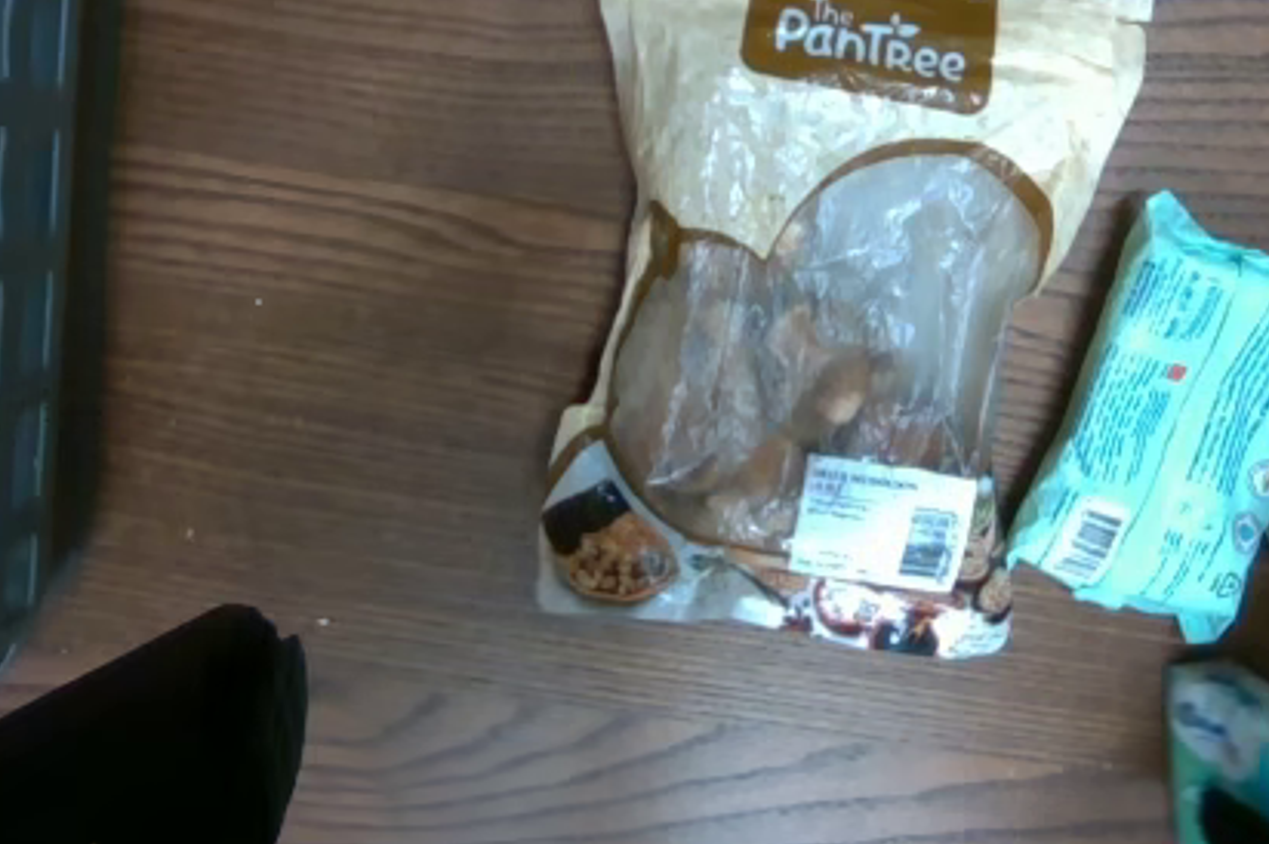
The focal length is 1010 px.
Query: Is the white barcode label near (885, 515) less than 11 cm in width?
Result: yes
Query: In image coordinates, must the white barcode label near (885, 515) move up or down to reach the snack pouch near (879, 53)?
Result: up
Query: Tell me: right or left, which way does the snack pouch near (879, 53) have to move to be centred across the width of the photo?
Result: left
